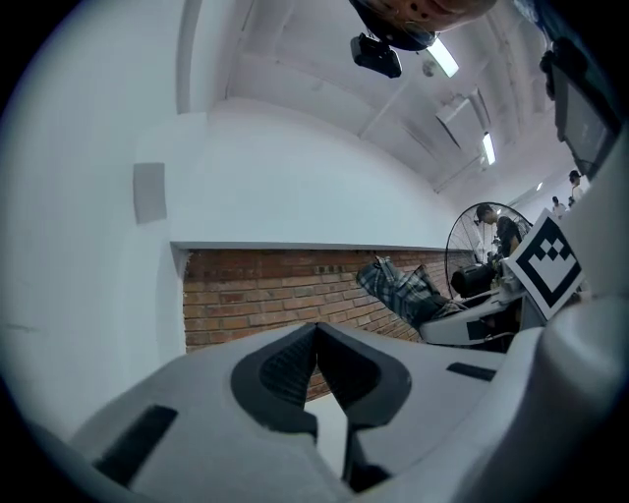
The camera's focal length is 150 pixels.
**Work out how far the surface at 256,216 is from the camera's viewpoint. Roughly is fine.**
0.7 metres

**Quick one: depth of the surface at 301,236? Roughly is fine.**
0.7 metres

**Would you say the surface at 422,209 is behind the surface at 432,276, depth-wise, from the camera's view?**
yes

